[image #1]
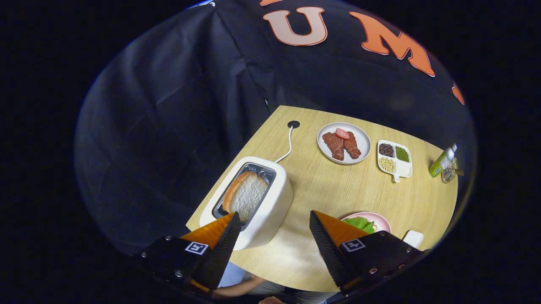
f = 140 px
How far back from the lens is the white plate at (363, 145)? 43.4 centimetres, roughly.
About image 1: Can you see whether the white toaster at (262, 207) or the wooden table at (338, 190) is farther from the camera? The wooden table, I'd say.
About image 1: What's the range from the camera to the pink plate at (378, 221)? That's 25.1 centimetres.
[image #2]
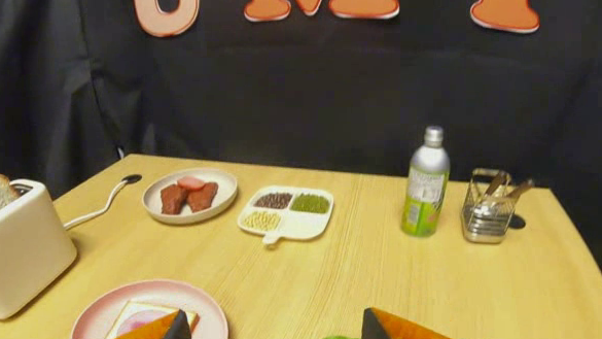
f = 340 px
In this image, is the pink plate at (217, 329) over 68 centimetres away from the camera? no
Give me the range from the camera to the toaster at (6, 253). 32.2 centimetres, roughly.
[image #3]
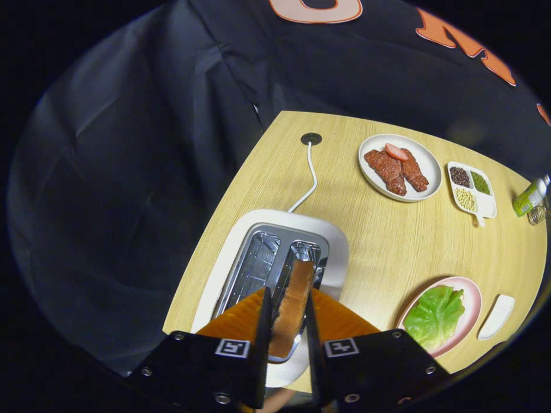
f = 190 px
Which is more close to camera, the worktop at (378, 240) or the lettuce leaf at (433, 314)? The lettuce leaf is nearer the lens.
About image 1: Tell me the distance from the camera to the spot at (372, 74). That's 37.4 centimetres.
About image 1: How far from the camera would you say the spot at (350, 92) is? Depth: 54.0 centimetres.
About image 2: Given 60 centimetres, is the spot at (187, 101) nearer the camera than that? no
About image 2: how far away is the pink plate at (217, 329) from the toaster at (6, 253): I'd say 32.4 centimetres.
